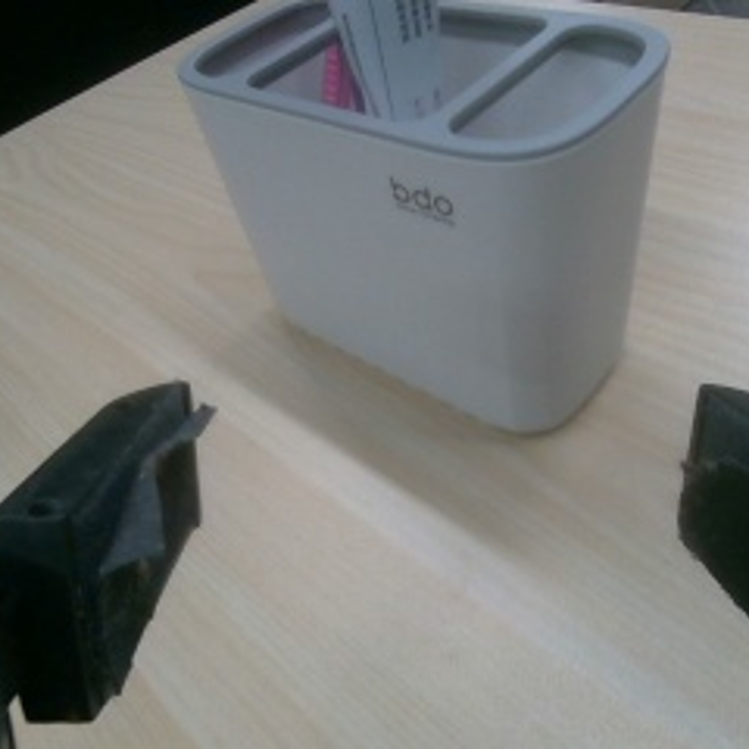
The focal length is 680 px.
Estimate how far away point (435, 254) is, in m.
0.191
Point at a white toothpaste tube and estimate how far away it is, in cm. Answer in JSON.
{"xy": [397, 39], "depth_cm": 18.8}
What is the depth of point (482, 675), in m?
0.190
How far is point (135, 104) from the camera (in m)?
0.498
